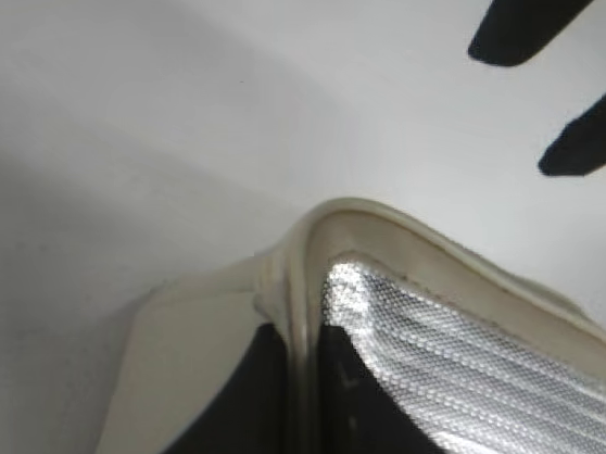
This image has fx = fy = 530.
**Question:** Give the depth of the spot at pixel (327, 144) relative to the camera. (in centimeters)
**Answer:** Around 30.4 cm.

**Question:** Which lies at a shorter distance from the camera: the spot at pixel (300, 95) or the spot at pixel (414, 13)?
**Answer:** The spot at pixel (300, 95), by the look of it.

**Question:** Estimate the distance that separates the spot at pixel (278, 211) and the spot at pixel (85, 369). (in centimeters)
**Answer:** roughly 11.9 cm

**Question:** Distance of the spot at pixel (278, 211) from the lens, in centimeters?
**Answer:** I'd estimate 28.3 cm.

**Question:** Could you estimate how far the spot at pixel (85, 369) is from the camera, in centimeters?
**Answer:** The depth is 23.1 cm.

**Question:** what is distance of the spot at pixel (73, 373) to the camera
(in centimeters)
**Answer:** I'd say 22.9 cm.

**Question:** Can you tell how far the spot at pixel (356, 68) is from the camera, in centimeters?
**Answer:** I'd estimate 32.4 cm.

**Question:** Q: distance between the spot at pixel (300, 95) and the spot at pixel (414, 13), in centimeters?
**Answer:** Approximately 10.8 cm.

